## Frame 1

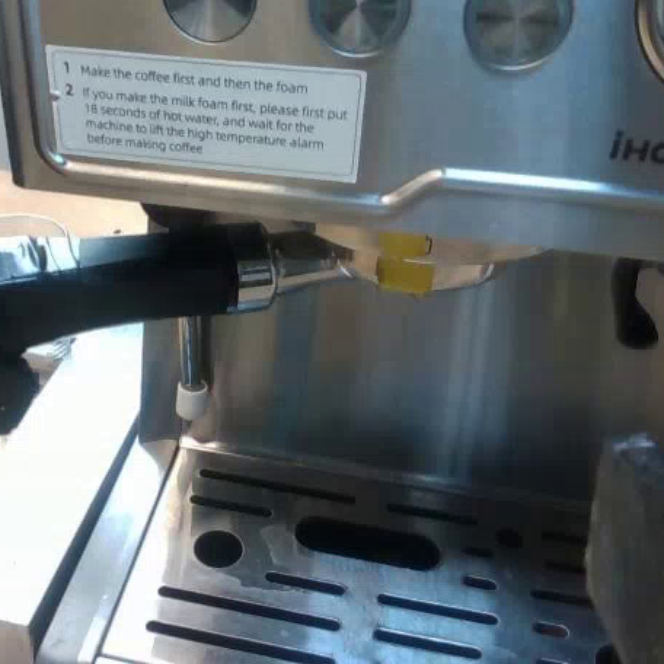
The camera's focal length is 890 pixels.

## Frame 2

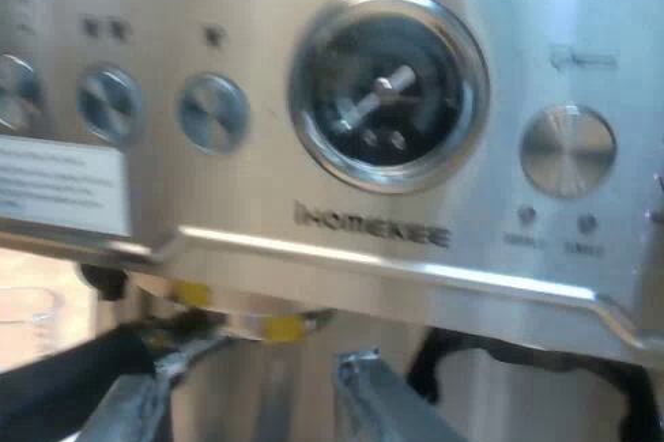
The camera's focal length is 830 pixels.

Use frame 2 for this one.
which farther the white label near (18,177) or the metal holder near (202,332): the metal holder
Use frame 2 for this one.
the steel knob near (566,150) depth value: 18.1 cm
